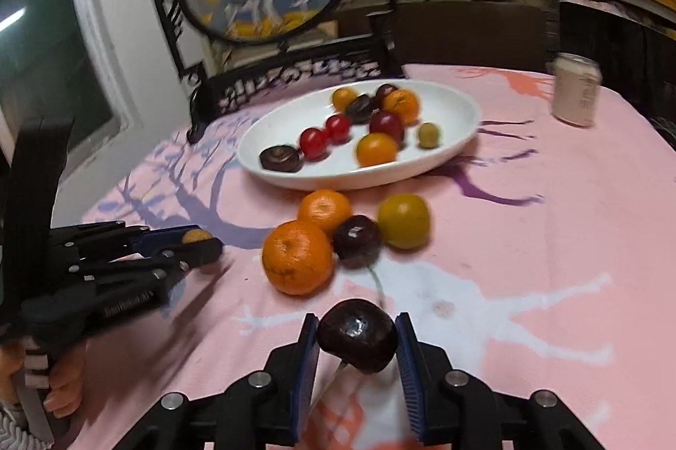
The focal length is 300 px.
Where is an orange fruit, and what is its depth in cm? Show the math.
Location: (296, 252)
Endpoints: (288, 222), (306, 293)
Size in pixels = √((306 - 288)² + (293 - 222)²) = 73 px
Real size ≈ 4.4 cm
Distance from the camera = focal length · real size / size in pixels = 300 · 4.4 / 73 = 18.1 cm
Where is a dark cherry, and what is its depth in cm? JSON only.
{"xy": [356, 332], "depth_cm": 10.5}
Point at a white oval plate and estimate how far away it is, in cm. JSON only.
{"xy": [451, 109], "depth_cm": 30.4}
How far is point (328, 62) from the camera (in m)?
0.45
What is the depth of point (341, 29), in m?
1.01
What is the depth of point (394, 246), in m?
0.19
